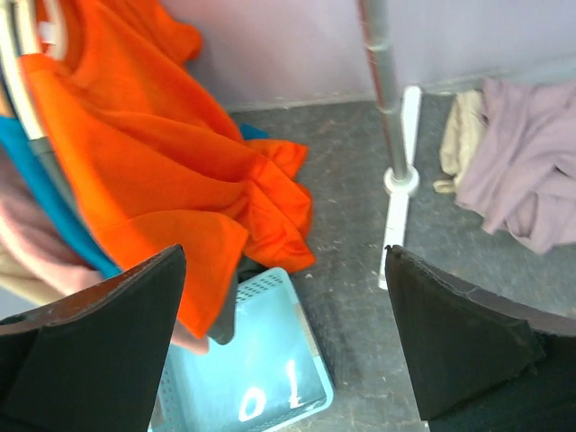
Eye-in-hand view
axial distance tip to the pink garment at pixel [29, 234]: 8.3 centimeters
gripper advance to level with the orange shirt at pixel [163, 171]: 16.3 centimeters
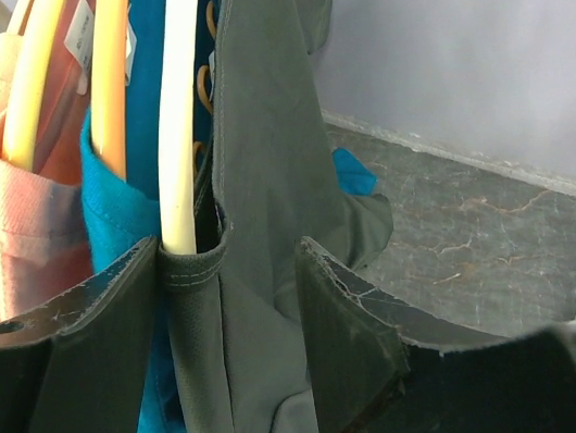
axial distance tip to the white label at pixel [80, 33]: 8.1 centimeters
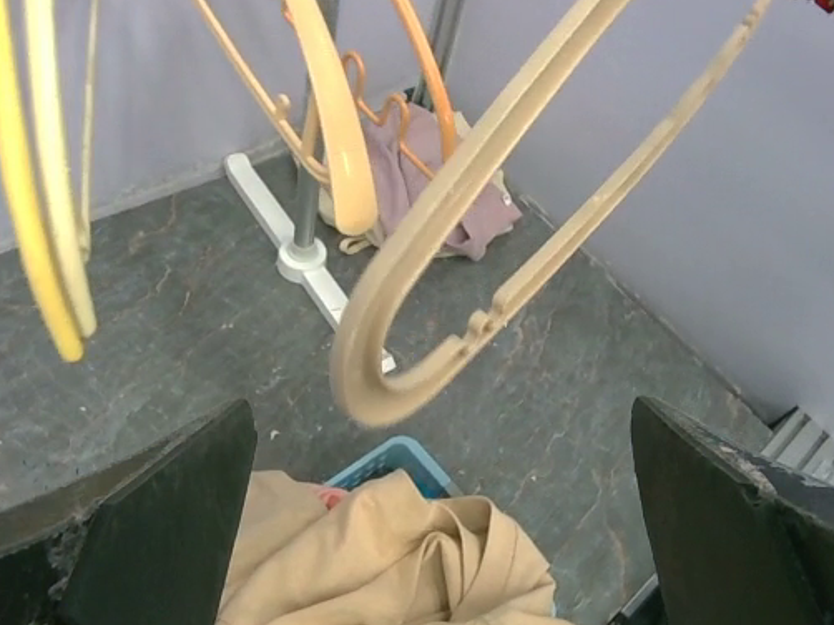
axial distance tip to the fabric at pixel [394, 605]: 4.9 centimeters
